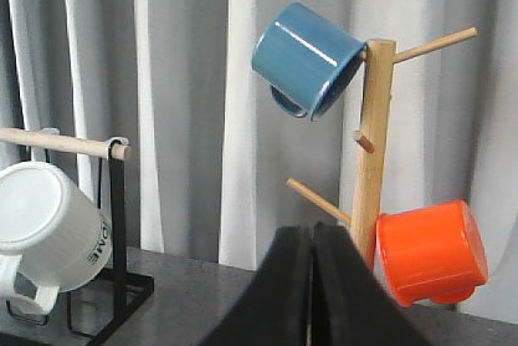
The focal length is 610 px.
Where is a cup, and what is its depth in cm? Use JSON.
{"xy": [306, 56], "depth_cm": 46.2}
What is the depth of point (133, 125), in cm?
72.4
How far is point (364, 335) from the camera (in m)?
0.076
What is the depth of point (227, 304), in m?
0.629
